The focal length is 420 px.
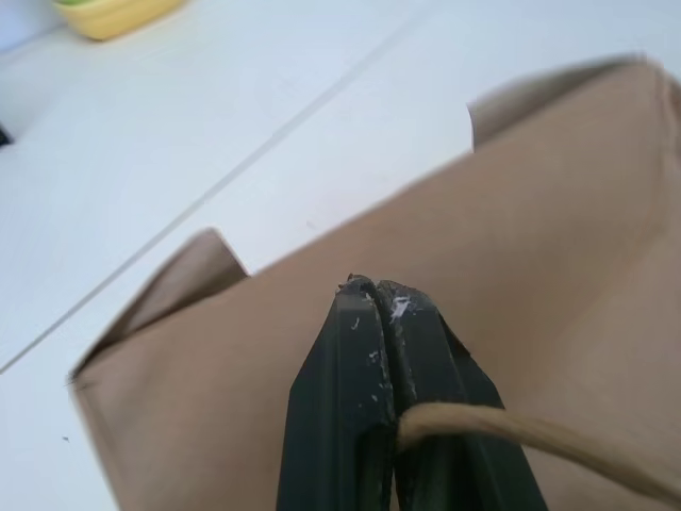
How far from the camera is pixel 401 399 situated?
0.061 meters

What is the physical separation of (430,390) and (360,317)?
1.8cm

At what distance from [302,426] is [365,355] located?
0.046 ft

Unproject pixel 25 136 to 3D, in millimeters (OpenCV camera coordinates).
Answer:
(-292, -110, 385)

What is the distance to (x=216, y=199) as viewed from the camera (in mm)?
293

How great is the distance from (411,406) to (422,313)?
0.018 m

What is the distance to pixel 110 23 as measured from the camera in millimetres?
472

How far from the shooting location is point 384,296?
7.9cm

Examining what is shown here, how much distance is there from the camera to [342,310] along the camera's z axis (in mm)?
75

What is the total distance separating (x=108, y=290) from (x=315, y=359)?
0.227 meters

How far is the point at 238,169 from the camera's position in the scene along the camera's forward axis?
31.0 cm

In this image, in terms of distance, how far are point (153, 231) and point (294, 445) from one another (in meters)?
0.256

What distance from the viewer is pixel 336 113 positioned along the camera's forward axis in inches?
13.33

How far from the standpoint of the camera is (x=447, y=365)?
64 millimetres

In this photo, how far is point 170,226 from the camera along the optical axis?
281 millimetres

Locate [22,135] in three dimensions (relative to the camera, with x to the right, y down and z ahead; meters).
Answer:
(-0.296, -0.112, 0.387)

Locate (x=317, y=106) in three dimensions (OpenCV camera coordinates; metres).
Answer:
(-0.019, -0.123, 0.348)

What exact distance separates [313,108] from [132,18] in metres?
0.299
